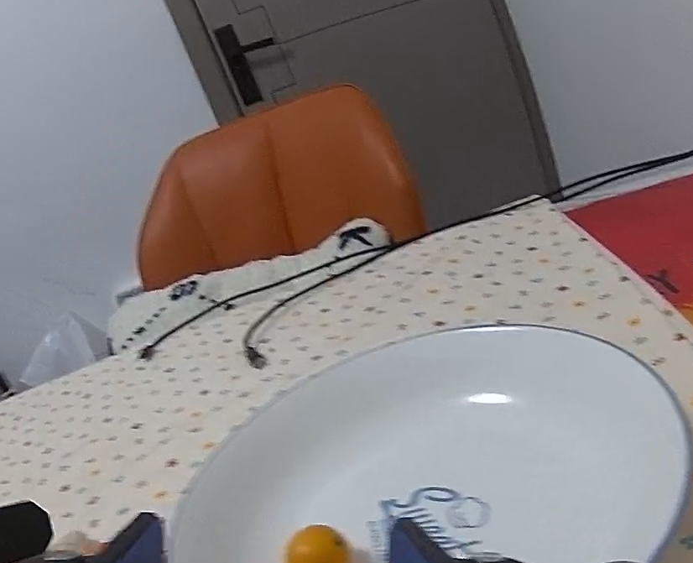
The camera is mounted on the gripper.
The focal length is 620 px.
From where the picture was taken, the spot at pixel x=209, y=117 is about 1.70m away.
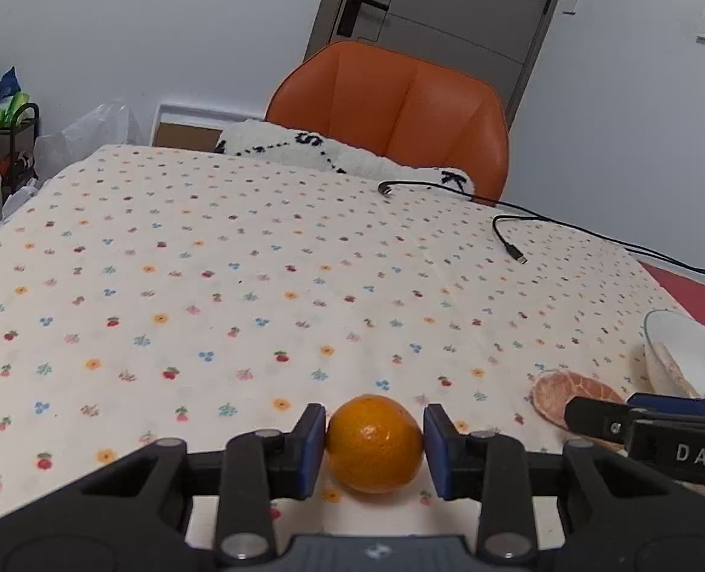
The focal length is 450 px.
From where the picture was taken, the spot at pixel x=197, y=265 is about 0.27m away.
